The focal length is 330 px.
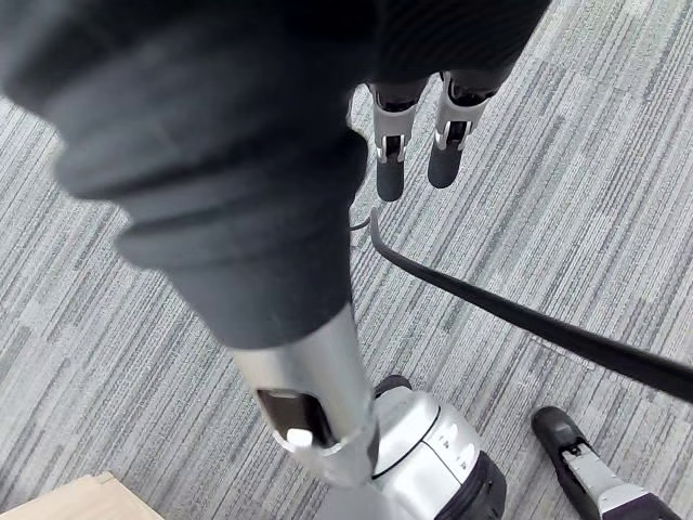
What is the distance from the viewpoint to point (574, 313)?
537 mm

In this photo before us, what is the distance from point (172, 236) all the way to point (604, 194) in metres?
0.701

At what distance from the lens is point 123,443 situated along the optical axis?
581 mm

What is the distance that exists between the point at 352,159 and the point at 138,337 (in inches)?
26.62

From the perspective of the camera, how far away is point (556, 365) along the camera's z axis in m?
0.531

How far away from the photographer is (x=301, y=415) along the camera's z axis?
88mm

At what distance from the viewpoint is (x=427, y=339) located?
562 millimetres

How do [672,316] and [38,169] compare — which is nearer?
[672,316]

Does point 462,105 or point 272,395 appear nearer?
point 272,395

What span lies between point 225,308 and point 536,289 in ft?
1.981

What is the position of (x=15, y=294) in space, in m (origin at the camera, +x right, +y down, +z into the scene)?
(-0.653, 0.042, 0.649)

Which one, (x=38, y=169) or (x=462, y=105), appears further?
(x=38, y=169)

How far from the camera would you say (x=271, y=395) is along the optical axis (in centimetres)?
8.3

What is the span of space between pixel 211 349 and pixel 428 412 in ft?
1.551

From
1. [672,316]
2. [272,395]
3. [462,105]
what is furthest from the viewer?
[672,316]

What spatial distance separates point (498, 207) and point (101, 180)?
61.8 centimetres

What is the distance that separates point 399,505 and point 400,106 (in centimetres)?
22.1

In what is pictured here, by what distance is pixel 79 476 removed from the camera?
582mm

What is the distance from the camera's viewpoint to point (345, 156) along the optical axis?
61 mm

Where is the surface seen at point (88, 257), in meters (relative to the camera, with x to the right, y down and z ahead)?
(-0.495, -0.032, 0.641)

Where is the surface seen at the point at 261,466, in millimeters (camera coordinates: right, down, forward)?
(-130, 327, 551)

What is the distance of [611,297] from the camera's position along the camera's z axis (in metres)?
0.534

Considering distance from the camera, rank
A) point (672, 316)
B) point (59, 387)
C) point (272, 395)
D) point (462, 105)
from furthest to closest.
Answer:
point (59, 387)
point (672, 316)
point (462, 105)
point (272, 395)
